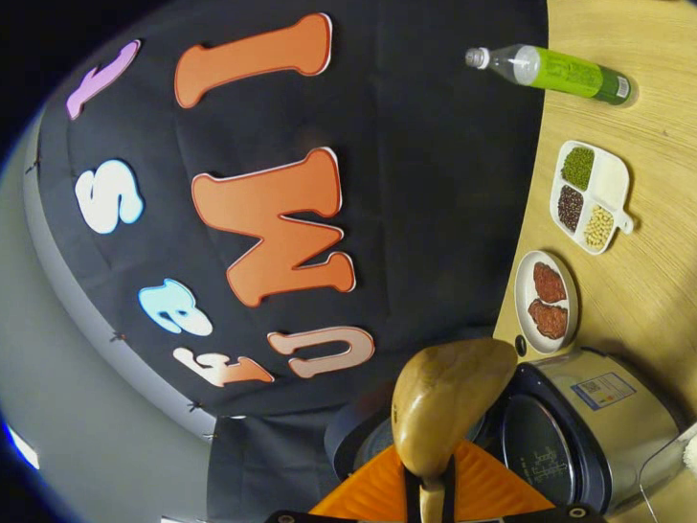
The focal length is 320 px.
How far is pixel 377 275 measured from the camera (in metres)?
0.692

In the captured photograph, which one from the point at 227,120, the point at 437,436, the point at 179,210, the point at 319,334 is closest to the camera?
the point at 437,436

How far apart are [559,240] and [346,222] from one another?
41.6 centimetres

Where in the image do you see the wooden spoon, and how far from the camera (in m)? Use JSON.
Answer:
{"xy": [447, 398], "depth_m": 0.084}

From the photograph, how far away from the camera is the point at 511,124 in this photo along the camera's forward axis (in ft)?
1.539

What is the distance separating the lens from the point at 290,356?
0.835 m

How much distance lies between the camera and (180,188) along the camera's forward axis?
58.4 cm

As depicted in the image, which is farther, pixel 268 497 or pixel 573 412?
pixel 268 497

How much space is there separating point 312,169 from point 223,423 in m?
1.291

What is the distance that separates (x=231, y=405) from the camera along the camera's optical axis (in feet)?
3.344

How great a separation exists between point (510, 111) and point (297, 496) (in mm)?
1550

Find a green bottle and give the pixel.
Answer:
(552, 68)

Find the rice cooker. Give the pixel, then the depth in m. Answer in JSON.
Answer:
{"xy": [576, 427], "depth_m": 0.164}

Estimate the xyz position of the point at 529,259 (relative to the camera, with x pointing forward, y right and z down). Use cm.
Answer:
(53.0, 35.4, -1.4)

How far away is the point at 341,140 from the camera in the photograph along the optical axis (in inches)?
20.60

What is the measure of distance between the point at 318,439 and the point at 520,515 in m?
1.267

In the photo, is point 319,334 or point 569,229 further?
point 319,334

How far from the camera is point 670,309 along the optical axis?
0.630 ft

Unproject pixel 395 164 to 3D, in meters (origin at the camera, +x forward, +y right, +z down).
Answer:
(0.548, 0.080, -0.209)

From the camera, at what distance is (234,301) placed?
2.406 feet
